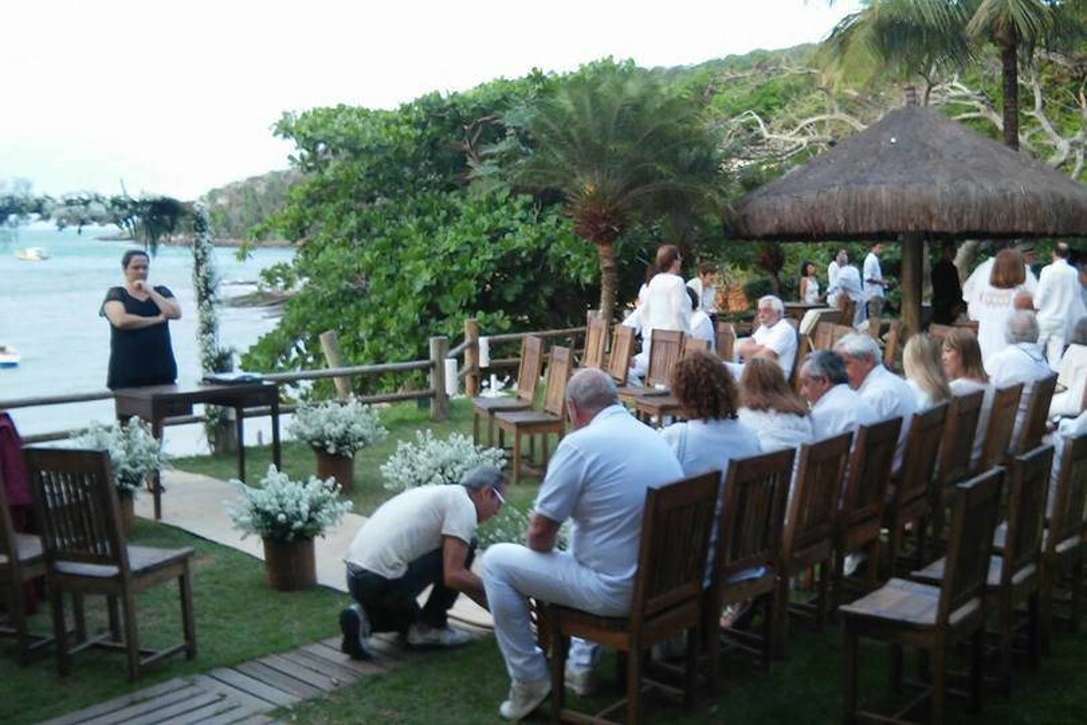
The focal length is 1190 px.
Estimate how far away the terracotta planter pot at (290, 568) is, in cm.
595.3
